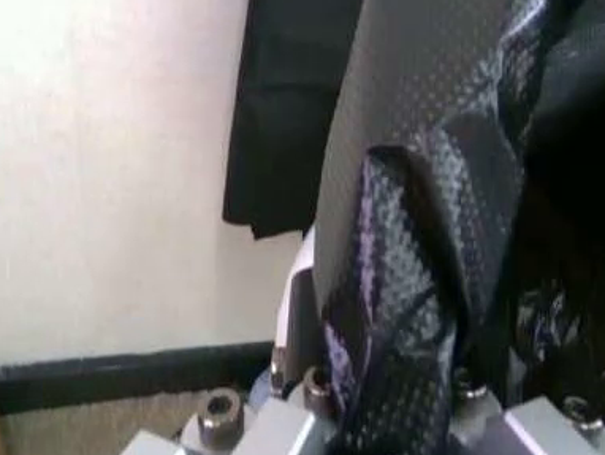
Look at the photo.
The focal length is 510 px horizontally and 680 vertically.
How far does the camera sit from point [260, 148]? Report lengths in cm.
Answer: 32.5 cm
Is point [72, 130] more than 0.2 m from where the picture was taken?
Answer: Yes
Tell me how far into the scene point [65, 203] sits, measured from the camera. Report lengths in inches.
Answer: 14.8 in
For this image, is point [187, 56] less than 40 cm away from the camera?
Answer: Yes
